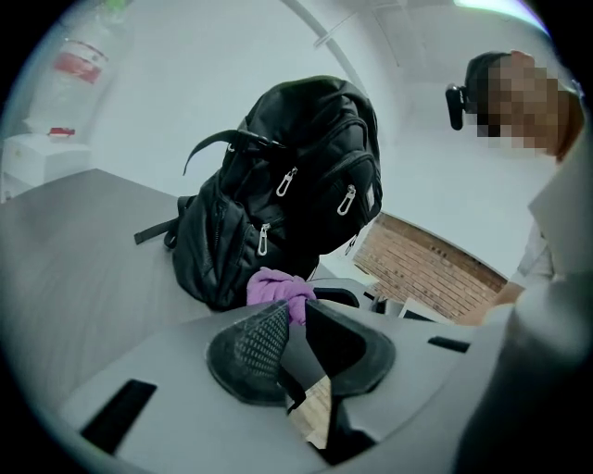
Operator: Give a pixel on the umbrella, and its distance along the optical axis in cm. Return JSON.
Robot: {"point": null, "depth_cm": null}
Operator: cloth visible? Return JSON.
Robot: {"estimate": true}
